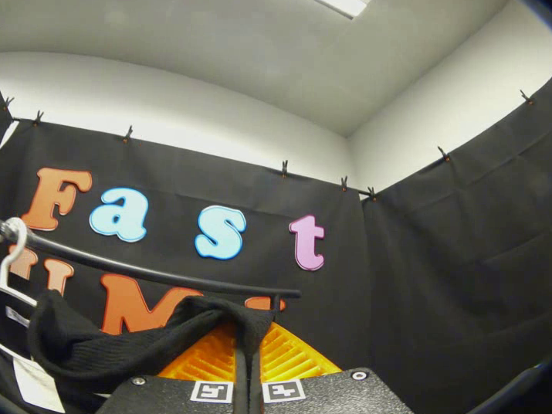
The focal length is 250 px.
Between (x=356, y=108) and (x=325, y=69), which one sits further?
(x=356, y=108)

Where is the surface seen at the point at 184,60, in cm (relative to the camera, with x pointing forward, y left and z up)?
(190.0, 84.3, 163.4)

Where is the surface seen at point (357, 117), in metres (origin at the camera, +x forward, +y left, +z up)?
(2.685, -1.007, 1.188)

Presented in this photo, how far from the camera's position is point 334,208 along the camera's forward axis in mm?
1302

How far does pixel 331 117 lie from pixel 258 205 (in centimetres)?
208.7

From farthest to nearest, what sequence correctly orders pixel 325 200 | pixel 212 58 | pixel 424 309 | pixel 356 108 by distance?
1. pixel 356 108
2. pixel 212 58
3. pixel 325 200
4. pixel 424 309

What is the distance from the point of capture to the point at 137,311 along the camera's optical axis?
71.6 centimetres

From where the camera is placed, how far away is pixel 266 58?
197.0 centimetres

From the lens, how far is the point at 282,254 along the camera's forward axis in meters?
1.06

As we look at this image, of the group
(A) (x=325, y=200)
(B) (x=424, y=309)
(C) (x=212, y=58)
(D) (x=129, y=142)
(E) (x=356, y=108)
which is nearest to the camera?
(B) (x=424, y=309)

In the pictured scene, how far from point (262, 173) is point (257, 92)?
1.62m

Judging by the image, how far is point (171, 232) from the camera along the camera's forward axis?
92.9 centimetres

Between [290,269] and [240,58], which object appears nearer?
[290,269]

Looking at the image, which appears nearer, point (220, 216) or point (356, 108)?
point (220, 216)

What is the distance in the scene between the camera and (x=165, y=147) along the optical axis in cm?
113.2

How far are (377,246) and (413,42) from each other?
2.22 metres

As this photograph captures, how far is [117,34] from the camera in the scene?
141.0 centimetres

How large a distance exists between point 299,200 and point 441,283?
0.84m

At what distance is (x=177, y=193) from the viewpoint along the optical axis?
103.2 cm

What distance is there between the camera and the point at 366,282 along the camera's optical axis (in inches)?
43.86

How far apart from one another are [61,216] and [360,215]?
148.2 centimetres

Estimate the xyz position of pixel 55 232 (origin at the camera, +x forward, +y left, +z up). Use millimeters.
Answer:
(692, 877, -131)

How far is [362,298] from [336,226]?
433mm
